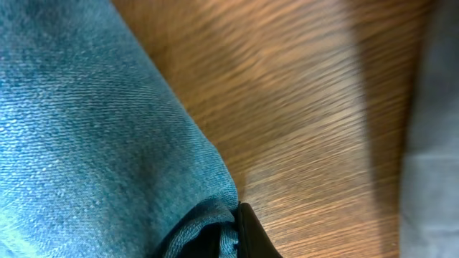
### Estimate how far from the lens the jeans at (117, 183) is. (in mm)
Approximately 92 millimeters

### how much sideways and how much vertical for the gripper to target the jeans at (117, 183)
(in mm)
Left by 44 millimeters and up by 13 millimeters

